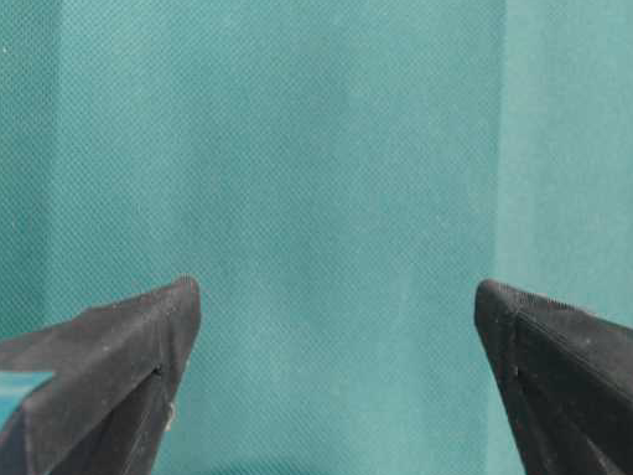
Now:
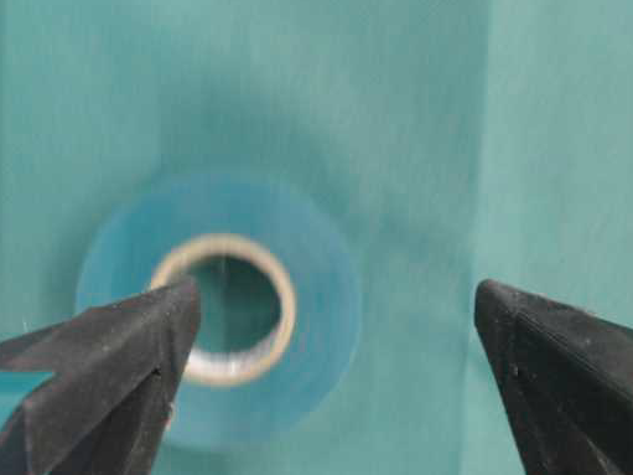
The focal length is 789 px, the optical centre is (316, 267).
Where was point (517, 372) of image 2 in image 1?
on the gripper
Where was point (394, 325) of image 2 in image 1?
out of view
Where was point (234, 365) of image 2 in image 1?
out of view
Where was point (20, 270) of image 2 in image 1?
out of view
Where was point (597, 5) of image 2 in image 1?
hidden
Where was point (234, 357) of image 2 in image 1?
out of view
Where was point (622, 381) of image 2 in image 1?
on the gripper
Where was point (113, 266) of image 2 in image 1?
out of view
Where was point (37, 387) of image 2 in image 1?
on the gripper
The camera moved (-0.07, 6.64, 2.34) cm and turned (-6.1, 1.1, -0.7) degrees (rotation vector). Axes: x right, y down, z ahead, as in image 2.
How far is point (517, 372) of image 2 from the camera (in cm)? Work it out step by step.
Same point in image 1: it moves with the camera, so can't triangulate
Estimated depth ~ 14.1 cm
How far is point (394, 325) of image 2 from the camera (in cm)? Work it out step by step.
Same point in image 1: out of view, so can't triangulate
Estimated depth ~ 21.8 cm
